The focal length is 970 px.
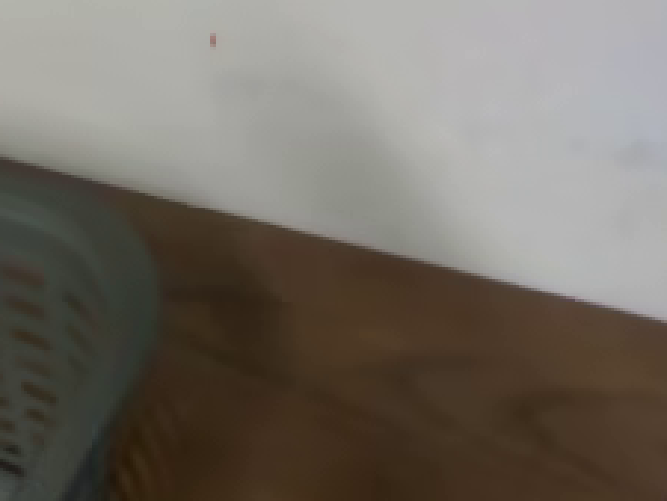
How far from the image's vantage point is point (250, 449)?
2.107 feet

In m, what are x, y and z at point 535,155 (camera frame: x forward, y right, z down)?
(0.651, 0.128, -0.063)

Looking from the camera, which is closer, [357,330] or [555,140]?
[555,140]

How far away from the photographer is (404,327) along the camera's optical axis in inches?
28.13

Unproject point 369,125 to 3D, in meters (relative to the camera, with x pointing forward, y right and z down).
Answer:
(0.666, 0.022, -0.086)

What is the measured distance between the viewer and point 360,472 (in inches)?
25.16

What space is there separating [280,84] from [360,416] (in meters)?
0.231

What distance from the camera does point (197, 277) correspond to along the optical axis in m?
0.729

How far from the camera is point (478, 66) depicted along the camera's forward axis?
1.994ft

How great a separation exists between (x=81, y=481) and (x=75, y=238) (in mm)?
103

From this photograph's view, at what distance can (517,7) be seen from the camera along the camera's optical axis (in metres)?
0.568

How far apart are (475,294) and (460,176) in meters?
0.103

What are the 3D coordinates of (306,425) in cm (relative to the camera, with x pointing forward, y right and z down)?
(65.8, -2.1, 11.6)

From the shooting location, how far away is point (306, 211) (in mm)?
749

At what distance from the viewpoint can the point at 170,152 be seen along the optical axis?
29.03 inches

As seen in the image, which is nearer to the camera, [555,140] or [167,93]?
[555,140]

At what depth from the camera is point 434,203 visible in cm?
70.6

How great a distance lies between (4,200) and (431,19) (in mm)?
299

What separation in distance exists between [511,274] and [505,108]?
159 mm

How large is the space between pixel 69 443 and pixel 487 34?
372mm
